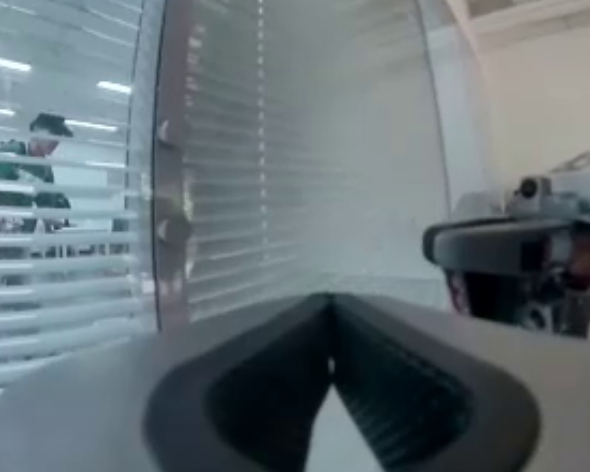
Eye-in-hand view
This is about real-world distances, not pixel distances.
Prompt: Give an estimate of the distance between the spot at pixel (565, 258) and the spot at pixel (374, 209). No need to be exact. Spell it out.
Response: forty-eight centimetres

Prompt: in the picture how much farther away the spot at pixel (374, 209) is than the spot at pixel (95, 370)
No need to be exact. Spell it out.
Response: fifty-nine centimetres

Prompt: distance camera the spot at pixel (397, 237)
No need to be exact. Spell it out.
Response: seventy-five centimetres

